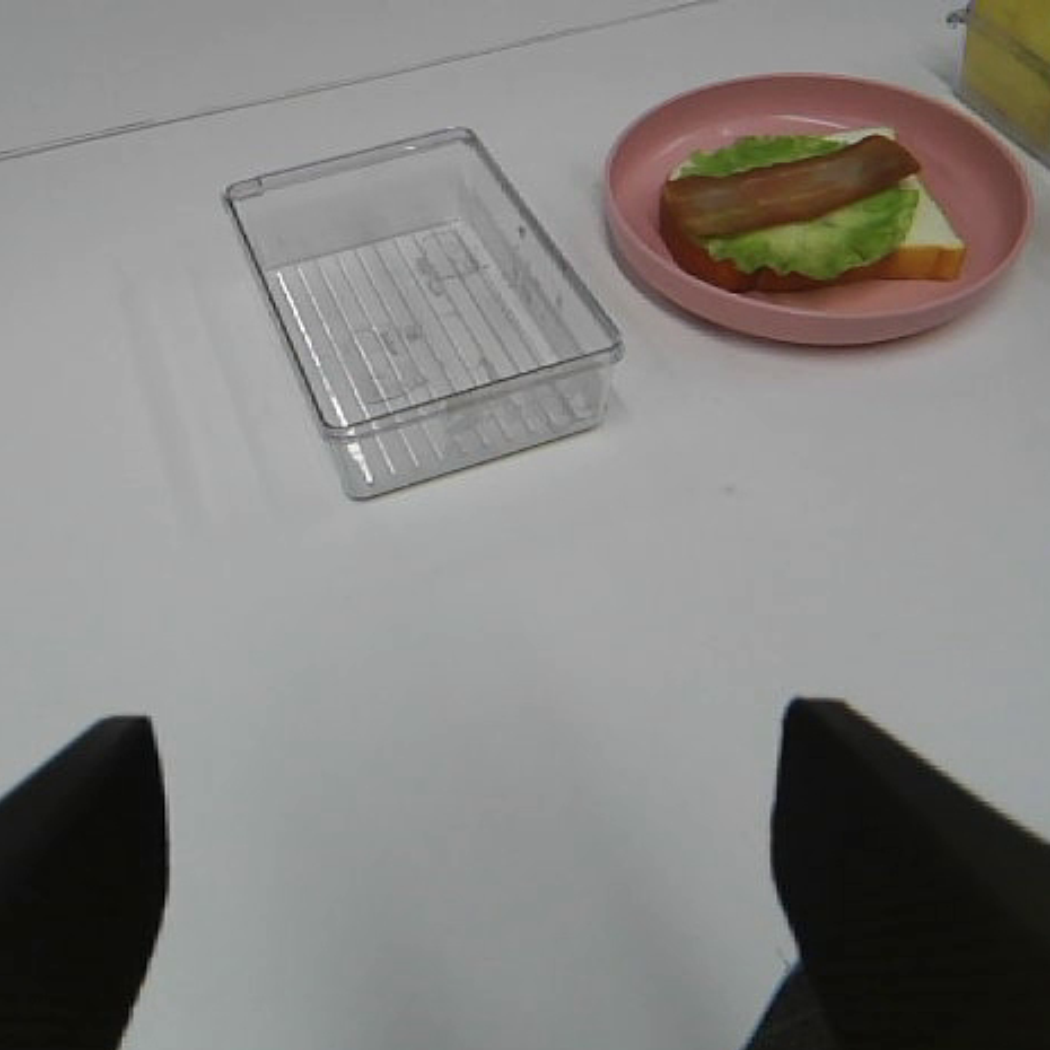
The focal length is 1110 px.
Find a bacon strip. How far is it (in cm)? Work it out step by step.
Position in the image: (764, 197)
Endpoints: (665, 216), (914, 161)
Size in the image = sqrt((914 - 665)^2 + (216 - 161)^2) = 255 px
Real size ≈ 12.6 cm
Distance from the camera = focal length * real size / size in the image = 1110 * 12.6 / 255 = 54.8 cm
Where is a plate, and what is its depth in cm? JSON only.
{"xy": [974, 179], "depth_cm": 57.9}
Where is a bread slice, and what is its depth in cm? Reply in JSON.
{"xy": [929, 254], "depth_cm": 53.8}
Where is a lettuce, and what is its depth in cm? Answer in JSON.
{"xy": [850, 238], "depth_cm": 53.9}
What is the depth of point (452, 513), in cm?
46.9
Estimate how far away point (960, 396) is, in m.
0.50
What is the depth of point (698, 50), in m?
0.72
